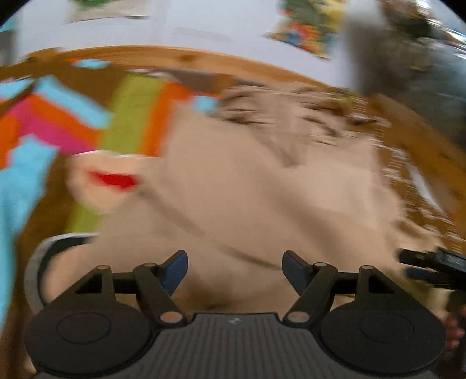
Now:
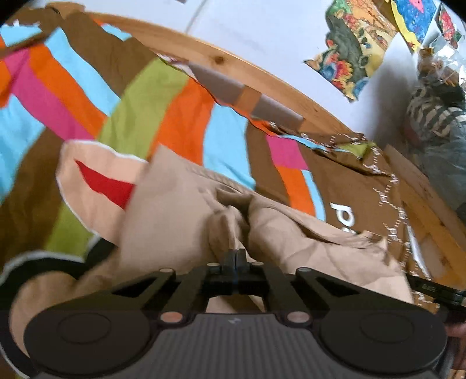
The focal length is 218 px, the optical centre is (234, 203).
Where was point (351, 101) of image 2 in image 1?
[326, 60]
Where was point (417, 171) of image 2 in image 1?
[408, 110]
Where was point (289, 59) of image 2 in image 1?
[253, 39]
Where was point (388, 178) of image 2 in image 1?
[379, 123]
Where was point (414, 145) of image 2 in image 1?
[398, 85]
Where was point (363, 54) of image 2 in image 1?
[323, 14]
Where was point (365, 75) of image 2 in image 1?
[332, 32]
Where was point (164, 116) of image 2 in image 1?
[152, 117]
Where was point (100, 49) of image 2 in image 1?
[86, 82]
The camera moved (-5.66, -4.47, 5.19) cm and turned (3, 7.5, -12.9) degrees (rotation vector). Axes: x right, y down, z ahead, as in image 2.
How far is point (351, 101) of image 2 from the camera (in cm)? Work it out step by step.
In image 1: (326, 60)
Lens distortion: too large to triangulate
Depth ≈ 57.6 cm
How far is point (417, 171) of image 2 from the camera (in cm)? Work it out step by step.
In image 1: (408, 110)
Lens distortion: too large to triangulate
Depth ≈ 53.4 cm
